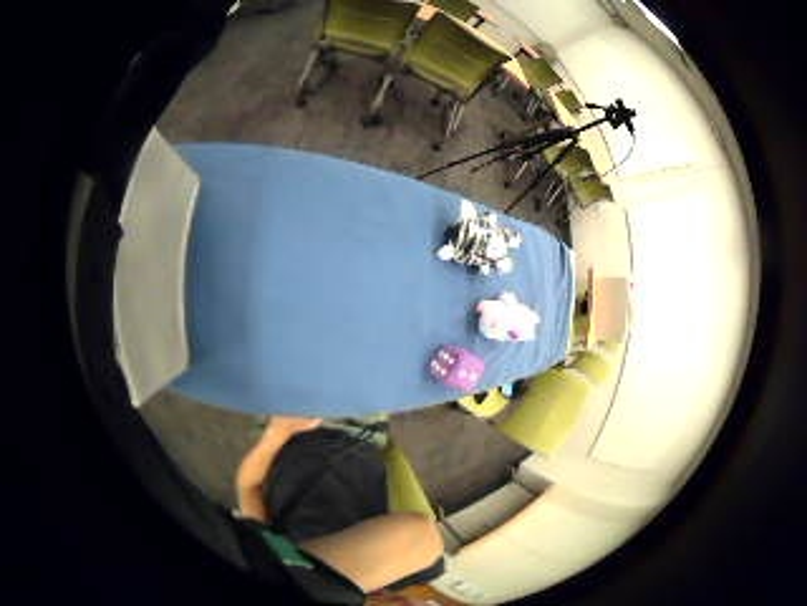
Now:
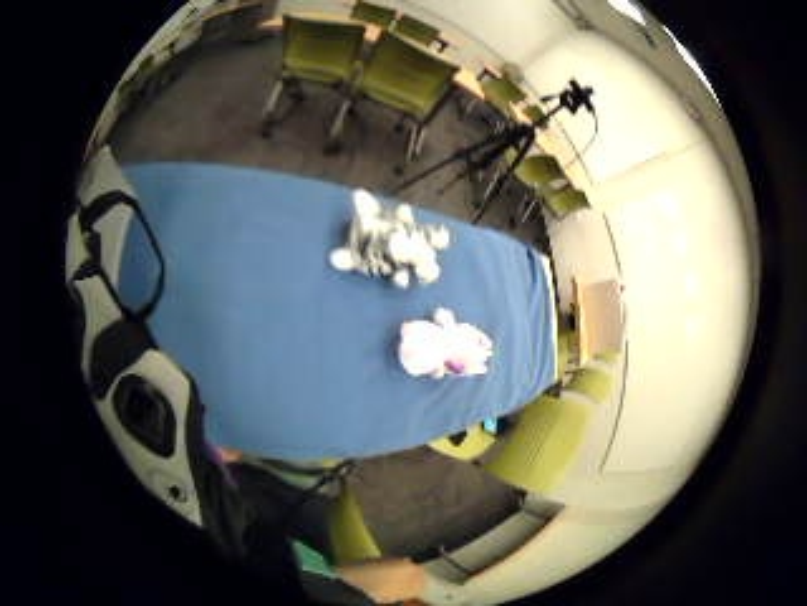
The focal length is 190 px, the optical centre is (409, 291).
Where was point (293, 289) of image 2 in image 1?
[411, 275]
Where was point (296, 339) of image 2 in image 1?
[413, 314]
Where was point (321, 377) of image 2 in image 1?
[427, 342]
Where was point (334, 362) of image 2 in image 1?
[436, 330]
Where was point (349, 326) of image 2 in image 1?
[446, 304]
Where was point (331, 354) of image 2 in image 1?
[434, 325]
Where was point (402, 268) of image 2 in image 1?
[487, 262]
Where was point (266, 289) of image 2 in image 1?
[390, 275]
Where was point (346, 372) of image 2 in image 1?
[442, 338]
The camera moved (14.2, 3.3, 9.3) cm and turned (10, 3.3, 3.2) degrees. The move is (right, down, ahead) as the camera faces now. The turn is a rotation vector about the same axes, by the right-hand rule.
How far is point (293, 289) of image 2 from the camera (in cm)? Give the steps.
In image 1: (411, 275)
Lens distortion: too large to triangulate
Estimated depth ≈ 23.5 cm
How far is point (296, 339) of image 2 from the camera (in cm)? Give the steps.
In image 1: (413, 314)
Lens distortion: too large to triangulate
Estimated depth ≈ 22.7 cm
